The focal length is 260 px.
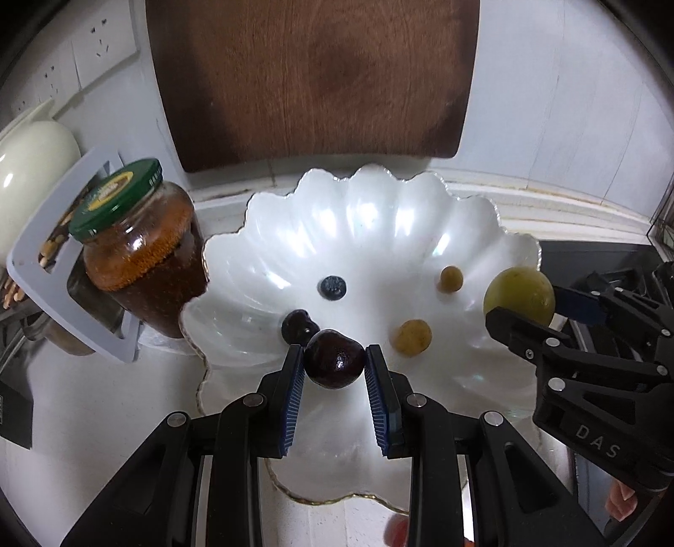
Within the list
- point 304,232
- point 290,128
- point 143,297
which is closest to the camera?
point 143,297

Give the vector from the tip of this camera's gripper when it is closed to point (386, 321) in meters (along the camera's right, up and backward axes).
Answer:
(0.044, 0.005, -0.082)

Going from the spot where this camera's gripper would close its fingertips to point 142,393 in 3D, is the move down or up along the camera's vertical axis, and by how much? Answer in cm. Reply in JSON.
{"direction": "down", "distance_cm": 6.7}

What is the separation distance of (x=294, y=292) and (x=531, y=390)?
0.678 feet

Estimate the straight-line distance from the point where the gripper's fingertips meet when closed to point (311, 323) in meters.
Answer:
0.063

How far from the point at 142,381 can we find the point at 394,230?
0.299 metres

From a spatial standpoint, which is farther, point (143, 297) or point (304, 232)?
point (304, 232)

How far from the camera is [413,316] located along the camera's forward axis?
0.699 feet

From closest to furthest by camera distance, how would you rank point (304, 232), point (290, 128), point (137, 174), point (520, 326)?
point (520, 326) → point (137, 174) → point (290, 128) → point (304, 232)

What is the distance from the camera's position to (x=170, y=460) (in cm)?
4.4

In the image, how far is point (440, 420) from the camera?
6.3cm

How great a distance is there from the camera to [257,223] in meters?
0.212

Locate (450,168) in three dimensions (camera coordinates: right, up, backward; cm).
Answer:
(13.9, 13.8, -26.2)

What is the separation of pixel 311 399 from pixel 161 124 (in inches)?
11.56

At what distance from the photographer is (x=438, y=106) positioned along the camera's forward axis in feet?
0.562

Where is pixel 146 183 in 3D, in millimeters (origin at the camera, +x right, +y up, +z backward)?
(-116, 64, -120)

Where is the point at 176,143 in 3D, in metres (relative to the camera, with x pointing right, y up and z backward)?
(-0.145, 0.131, -0.180)

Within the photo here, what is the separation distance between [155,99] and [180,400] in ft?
0.939

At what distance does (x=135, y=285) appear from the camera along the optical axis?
13.6 centimetres

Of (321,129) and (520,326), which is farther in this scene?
(321,129)

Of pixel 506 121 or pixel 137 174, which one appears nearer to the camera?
pixel 137 174

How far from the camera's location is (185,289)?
0.568 feet

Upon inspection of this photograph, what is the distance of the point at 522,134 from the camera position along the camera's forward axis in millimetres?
211

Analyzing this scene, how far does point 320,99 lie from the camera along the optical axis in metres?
0.170

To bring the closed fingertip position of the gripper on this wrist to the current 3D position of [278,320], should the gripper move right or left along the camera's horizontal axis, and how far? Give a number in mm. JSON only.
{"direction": "left", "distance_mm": 45}

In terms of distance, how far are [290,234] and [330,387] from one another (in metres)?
0.155

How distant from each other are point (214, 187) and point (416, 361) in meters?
0.276
